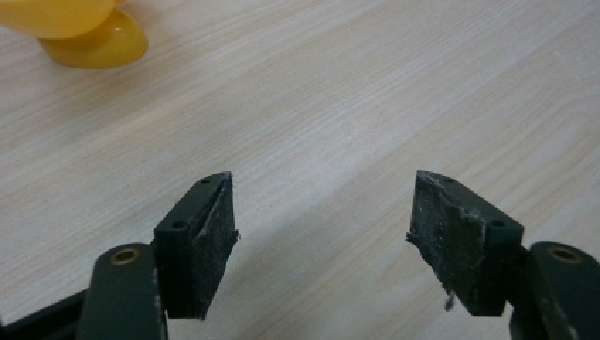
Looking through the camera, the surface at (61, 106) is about 0.147 meters away.
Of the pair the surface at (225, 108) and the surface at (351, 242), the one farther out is the surface at (225, 108).
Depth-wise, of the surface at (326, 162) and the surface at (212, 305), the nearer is the surface at (212, 305).
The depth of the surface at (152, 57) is 0.162 meters.
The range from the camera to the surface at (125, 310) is 0.051 meters.
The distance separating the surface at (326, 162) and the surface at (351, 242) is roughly 0.039 meters.
